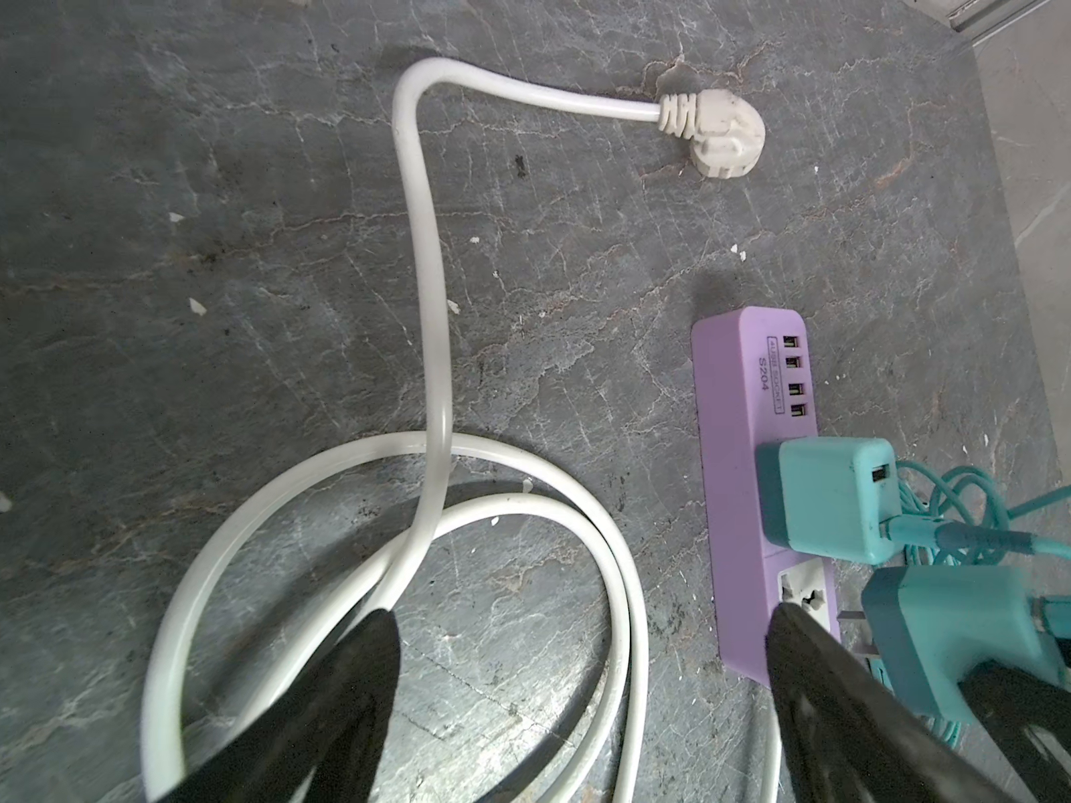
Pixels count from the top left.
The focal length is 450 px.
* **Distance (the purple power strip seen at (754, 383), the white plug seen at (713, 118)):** 0.11 metres
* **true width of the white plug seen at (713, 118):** 0.04 metres
